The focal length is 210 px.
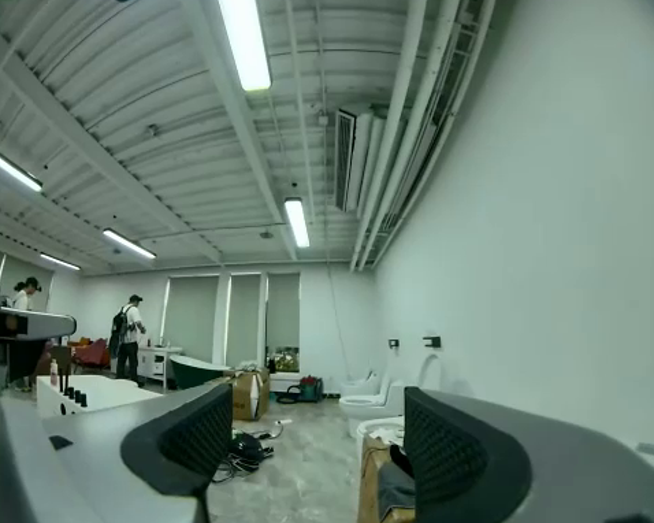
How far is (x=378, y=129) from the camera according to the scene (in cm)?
147.6

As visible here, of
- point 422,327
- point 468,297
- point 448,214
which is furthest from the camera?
point 422,327

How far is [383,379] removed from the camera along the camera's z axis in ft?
6.648

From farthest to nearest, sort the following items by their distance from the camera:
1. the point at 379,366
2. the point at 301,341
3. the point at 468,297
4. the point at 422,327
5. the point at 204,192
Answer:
the point at 301,341, the point at 379,366, the point at 204,192, the point at 422,327, the point at 468,297

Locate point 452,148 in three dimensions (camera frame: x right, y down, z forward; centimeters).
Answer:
(94.6, -86.9, 138.3)

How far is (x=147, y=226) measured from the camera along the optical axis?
9.016 feet

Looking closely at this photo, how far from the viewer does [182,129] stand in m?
1.486

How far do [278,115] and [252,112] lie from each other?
0.718ft

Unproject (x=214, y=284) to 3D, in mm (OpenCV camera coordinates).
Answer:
(-2464, 455, 4130)

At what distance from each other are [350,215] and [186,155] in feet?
7.193

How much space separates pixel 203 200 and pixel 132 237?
2.045 metres

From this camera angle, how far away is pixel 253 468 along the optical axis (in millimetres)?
1056

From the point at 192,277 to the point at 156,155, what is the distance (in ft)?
10.608

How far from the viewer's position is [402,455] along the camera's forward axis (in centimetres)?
53.0

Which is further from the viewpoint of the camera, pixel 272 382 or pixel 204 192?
pixel 272 382

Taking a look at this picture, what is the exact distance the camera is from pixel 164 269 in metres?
4.131

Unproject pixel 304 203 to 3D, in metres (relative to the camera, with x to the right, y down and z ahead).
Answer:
(-0.292, -0.775, 2.717)

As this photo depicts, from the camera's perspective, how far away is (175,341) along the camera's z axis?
3637mm

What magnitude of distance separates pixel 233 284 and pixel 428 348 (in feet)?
12.874

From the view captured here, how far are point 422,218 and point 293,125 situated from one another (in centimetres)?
148.4

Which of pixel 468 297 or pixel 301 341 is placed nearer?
pixel 468 297

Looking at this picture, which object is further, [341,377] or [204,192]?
[341,377]

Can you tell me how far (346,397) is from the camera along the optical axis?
6.633 feet
